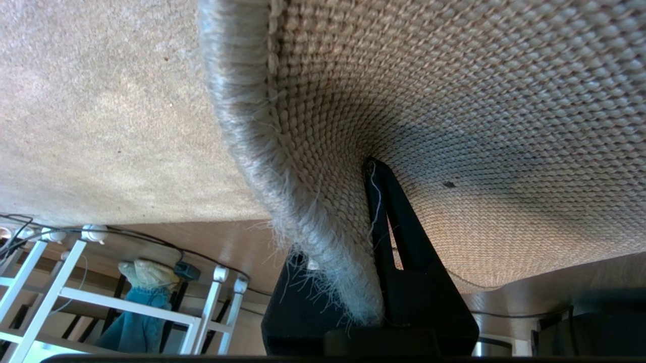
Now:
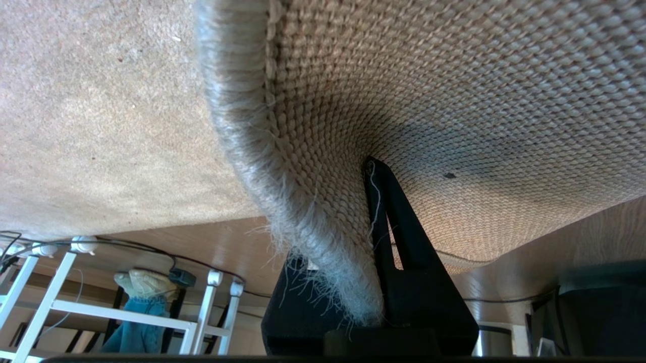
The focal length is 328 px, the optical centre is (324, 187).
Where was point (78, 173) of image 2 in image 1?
[101, 165]
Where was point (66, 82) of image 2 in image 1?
[106, 77]
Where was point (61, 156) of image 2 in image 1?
[86, 147]
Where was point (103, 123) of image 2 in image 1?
[136, 118]
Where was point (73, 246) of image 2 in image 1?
[84, 234]
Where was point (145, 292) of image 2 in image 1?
[149, 283]
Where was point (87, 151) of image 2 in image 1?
[114, 144]
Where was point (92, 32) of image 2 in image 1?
[142, 30]
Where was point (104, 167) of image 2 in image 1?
[128, 160]
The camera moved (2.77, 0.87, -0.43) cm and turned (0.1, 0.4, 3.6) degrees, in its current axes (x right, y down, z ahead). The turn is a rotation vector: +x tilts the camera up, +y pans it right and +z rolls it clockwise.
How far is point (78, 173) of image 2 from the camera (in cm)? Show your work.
In image 1: (101, 165)
Lens distortion: small
Corrected for the turn = (101, 165) rotated by (-0.1, -0.4, -3.6) degrees = (97, 180)
Shift in x = 97 − 78 = 19 px
Pixels from centre = 97 − 324 = -227 px
Depth = (focal length × move right − pixels from centre × move ahead) / shift = (328 × 2.77 − (-227) × (-0.43)) / 19 = (908.56 − 97.61) / 19 = 810.95 / 19 = 42.7 cm
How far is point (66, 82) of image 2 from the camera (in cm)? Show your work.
In image 1: (106, 77)
Lens distortion: too large to triangulate
Depth ≈ 25.4 cm
